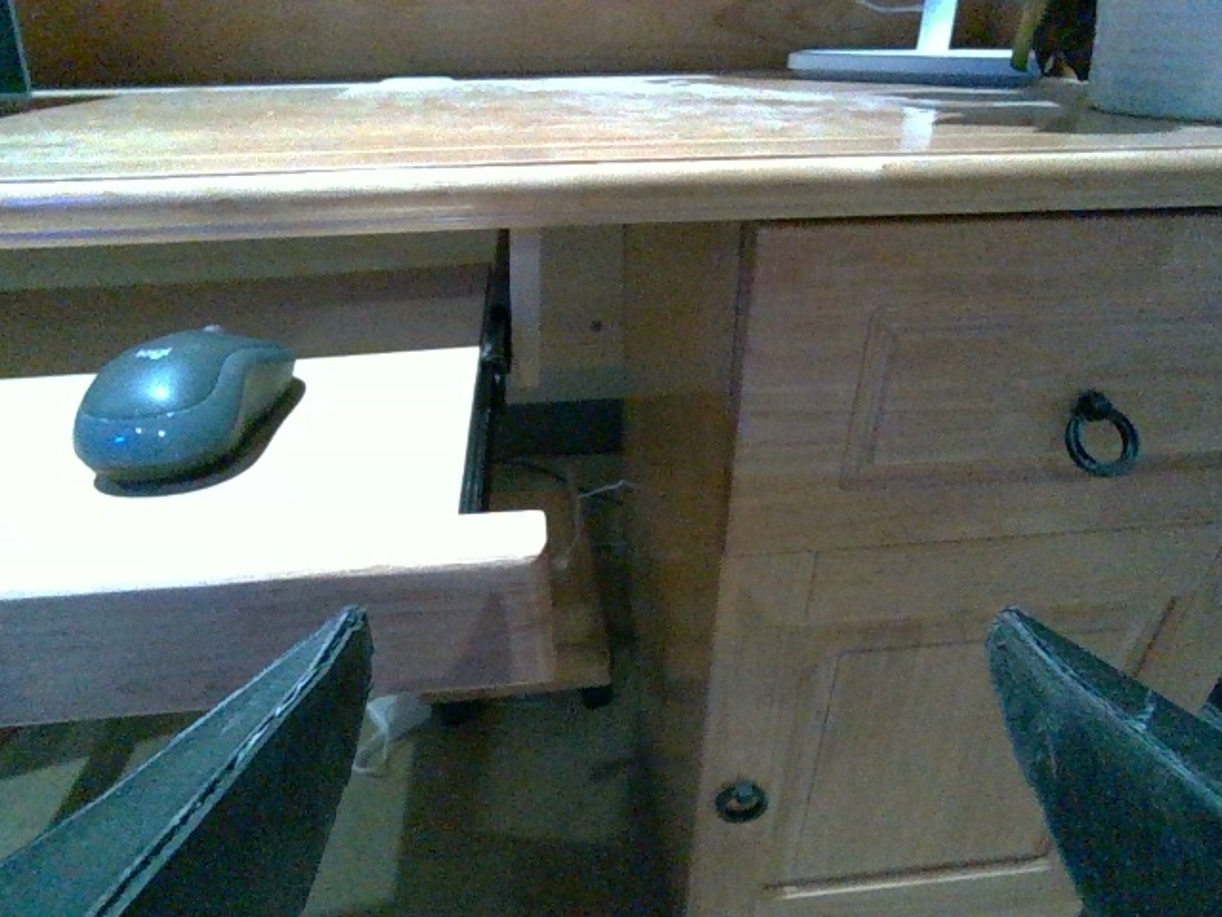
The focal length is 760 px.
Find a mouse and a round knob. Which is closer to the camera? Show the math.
Mouse: pixel (176, 402), depth ≈ 25.0 cm
Round knob: pixel (1093, 409), depth ≈ 39.5 cm
Depths: 25.0 < 39.5
Answer: mouse
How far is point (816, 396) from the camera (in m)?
0.395
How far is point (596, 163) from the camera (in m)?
0.321
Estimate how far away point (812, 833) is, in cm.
61.9
